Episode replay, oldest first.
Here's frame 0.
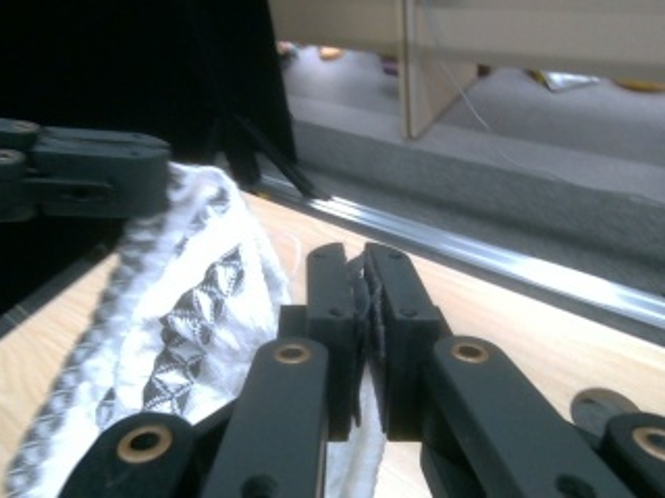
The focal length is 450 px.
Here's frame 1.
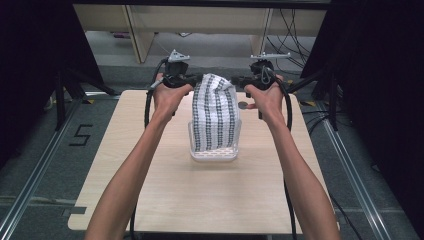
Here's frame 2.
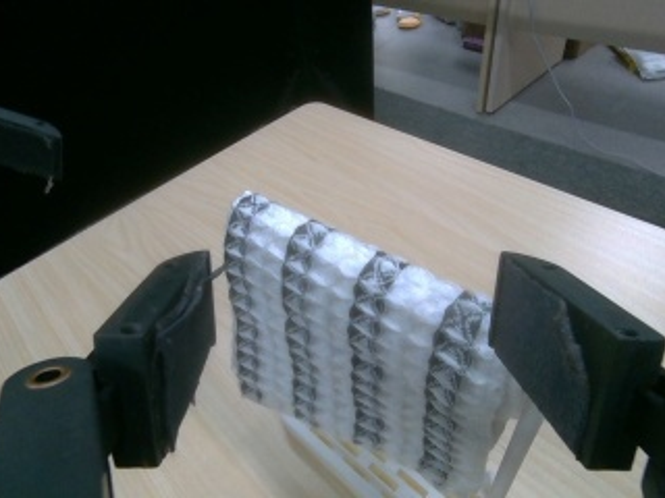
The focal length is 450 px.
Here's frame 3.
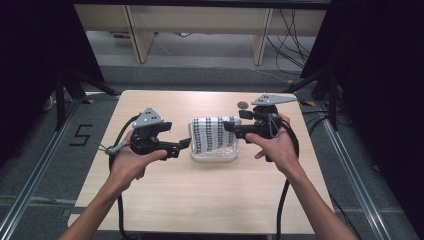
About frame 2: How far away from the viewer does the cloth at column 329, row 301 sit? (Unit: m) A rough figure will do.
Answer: The camera is 0.2 m from the cloth at column 329, row 301.
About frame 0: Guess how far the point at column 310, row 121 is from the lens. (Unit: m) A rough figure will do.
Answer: Close to 2.0 m.
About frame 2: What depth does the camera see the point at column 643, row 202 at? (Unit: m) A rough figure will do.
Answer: Roughly 1.3 m from the viewpoint.
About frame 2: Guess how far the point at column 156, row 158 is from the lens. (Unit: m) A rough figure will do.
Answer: 1.3 m.
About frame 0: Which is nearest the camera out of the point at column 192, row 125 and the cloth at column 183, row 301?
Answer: the cloth at column 183, row 301
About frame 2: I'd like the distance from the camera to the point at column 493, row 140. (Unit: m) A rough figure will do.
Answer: The point at column 493, row 140 sits about 1.6 m away.
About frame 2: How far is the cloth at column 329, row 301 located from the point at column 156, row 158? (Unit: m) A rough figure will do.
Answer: Best guess: 1.2 m.
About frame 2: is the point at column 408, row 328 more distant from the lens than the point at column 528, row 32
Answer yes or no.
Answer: no
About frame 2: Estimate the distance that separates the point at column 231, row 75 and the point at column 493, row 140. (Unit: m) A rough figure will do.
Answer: Approximately 0.9 m.
